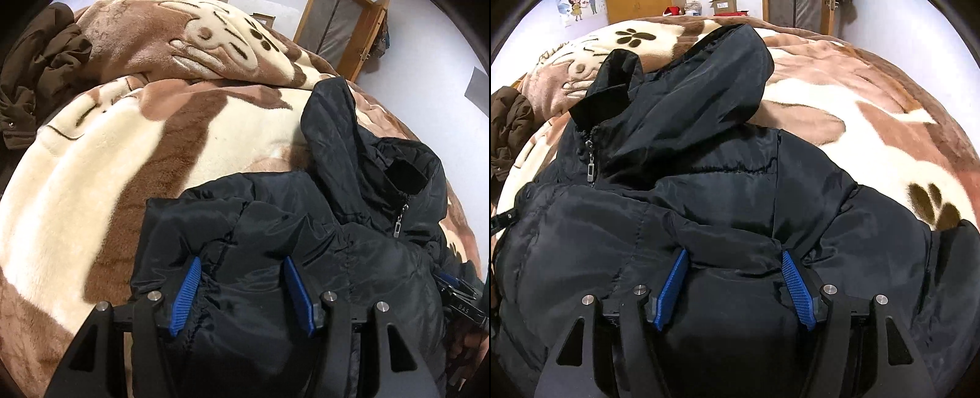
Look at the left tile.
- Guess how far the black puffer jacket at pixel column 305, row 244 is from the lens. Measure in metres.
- 0.123 metres
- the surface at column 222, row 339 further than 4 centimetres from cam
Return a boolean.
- true
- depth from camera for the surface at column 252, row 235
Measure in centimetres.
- 11.4 centimetres
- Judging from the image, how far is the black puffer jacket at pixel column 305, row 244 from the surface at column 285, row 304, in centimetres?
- 4.3 centimetres
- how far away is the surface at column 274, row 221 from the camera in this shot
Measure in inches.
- 4.8 inches
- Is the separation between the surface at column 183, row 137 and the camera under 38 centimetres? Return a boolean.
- true
